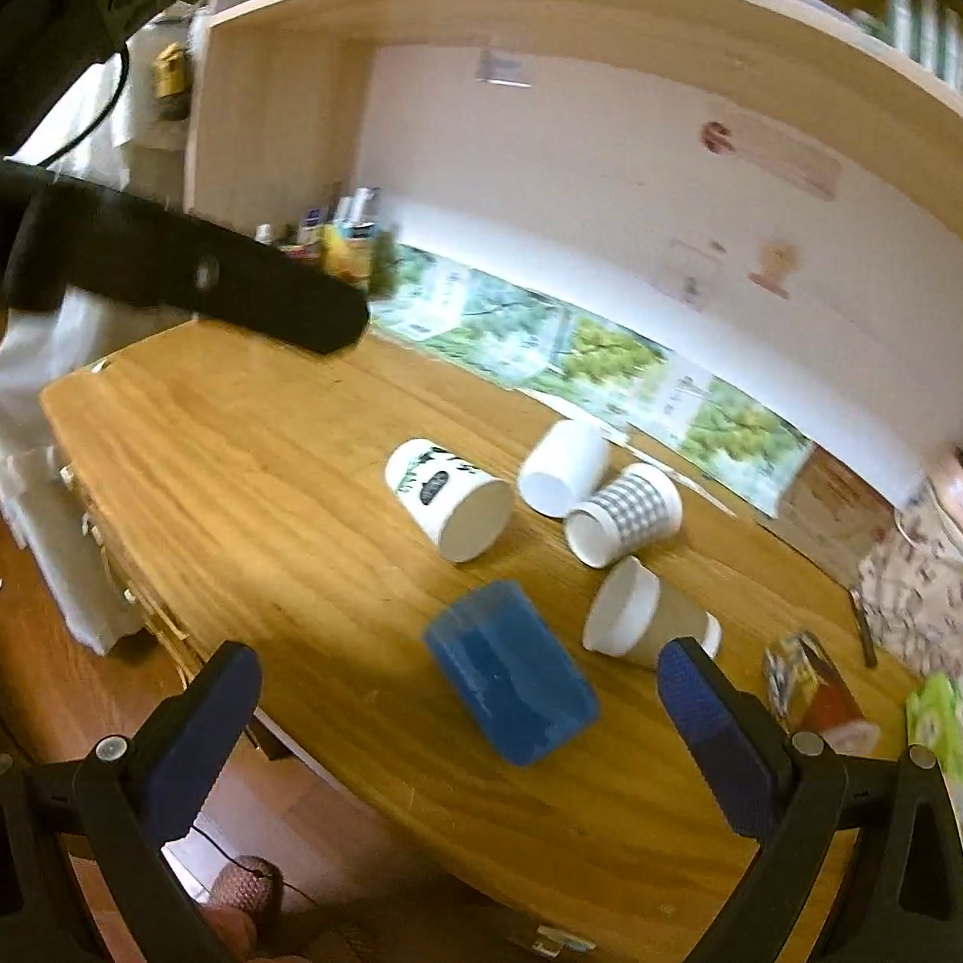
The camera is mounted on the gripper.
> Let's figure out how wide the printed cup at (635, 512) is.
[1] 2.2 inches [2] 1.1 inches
1
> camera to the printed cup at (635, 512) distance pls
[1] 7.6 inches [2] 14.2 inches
2
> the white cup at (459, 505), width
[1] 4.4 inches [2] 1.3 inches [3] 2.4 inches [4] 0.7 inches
3
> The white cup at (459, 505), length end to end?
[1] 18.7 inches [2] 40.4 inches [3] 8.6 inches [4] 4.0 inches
4
